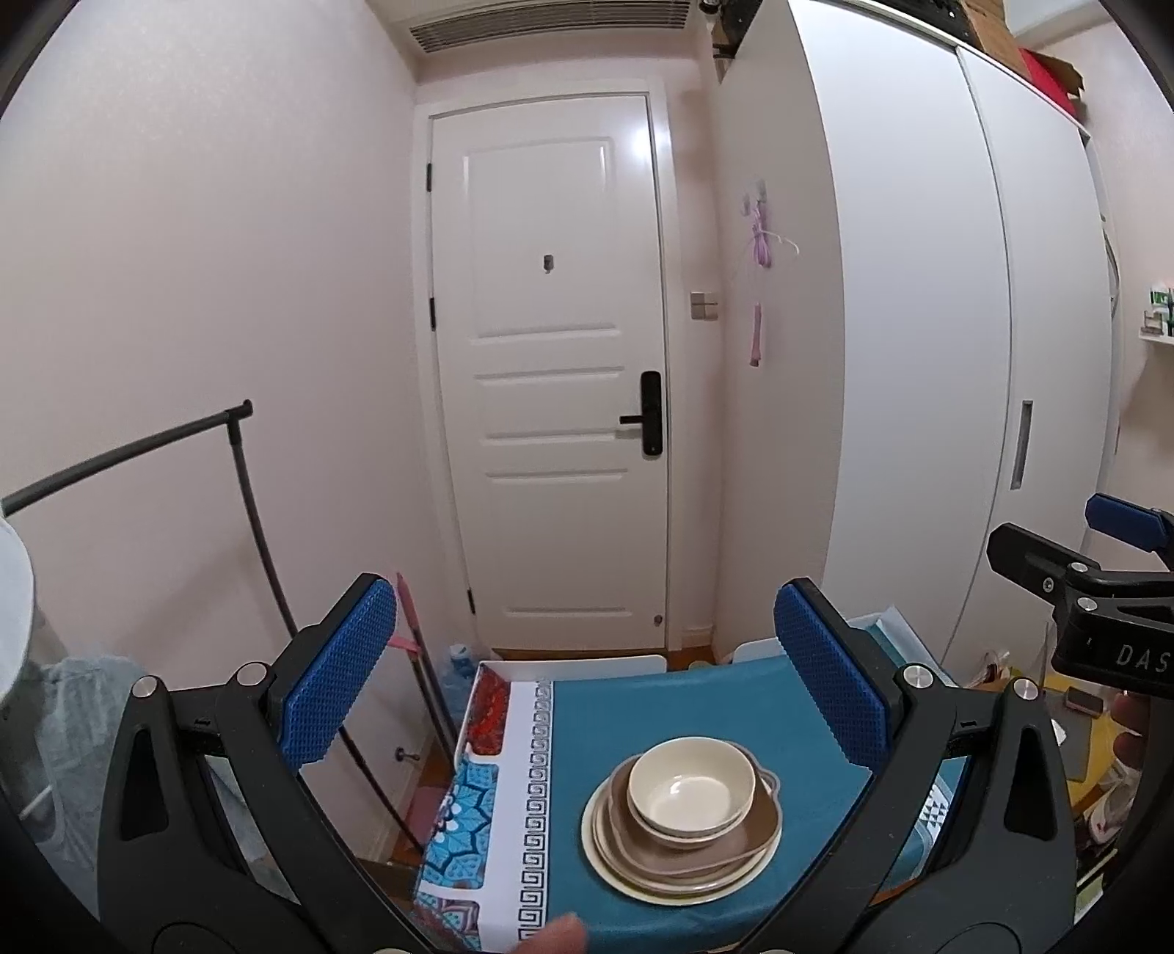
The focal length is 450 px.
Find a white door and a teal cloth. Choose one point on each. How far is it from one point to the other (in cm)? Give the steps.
White door: at (550, 381), depth ≈ 143.6 cm
Teal cloth: at (660, 704), depth ≈ 60.4 cm
Gap across the image ≈ 66.8 cm
Depth gap = 143.6 - 60.4 = 83.2 cm
Straight-line distance = sqrt(gap across the image^2 + depth gap^2) = sqrt(66.8^2 + 83.2^2) = 106.7 cm
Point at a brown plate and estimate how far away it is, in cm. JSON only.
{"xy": [741, 836], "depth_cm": 34.8}
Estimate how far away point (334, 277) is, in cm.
89.3
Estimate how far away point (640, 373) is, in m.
1.419
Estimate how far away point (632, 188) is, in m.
1.252
